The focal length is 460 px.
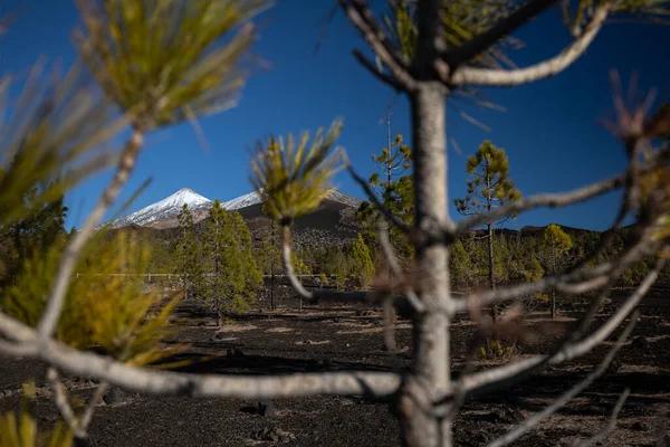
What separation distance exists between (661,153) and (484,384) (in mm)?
736

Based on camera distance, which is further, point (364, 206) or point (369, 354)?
point (364, 206)

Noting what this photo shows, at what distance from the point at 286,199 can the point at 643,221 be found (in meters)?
1.05

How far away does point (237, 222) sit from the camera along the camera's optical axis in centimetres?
3647

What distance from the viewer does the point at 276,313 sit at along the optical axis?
36.2 meters

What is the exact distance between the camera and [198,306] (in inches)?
1715

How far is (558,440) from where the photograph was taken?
321 inches

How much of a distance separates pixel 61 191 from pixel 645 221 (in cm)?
138

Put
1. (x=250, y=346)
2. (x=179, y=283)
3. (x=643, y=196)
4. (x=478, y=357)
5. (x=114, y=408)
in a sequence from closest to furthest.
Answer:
(x=643, y=196)
(x=114, y=408)
(x=478, y=357)
(x=250, y=346)
(x=179, y=283)

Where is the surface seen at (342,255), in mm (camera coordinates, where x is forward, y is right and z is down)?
(66188, 1045, 4580)

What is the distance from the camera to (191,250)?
3422 centimetres

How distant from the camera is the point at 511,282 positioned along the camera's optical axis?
30.4 m

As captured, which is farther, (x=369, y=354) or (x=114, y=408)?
(x=369, y=354)

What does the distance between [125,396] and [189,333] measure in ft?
44.2

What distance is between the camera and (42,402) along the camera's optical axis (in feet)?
38.7

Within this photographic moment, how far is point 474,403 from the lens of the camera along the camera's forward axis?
35.1 feet

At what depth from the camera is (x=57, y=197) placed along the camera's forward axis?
107 cm

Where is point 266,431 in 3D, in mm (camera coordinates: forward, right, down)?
(9305, -1389, 4214)

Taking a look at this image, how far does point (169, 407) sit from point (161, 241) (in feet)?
203

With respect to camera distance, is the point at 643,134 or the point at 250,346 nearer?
the point at 643,134

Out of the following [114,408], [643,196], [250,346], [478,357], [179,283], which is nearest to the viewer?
[643,196]

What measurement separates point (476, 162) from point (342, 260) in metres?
45.8

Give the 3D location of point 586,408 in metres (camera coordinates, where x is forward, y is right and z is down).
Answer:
(9.95, 5.45, 4.00)
